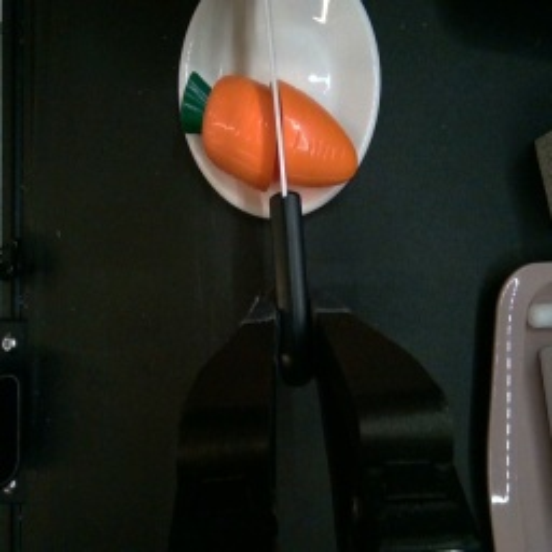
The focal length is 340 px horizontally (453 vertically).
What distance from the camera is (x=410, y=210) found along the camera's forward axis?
0.170 m

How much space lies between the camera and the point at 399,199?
17.0 cm

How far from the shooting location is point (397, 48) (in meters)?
0.173

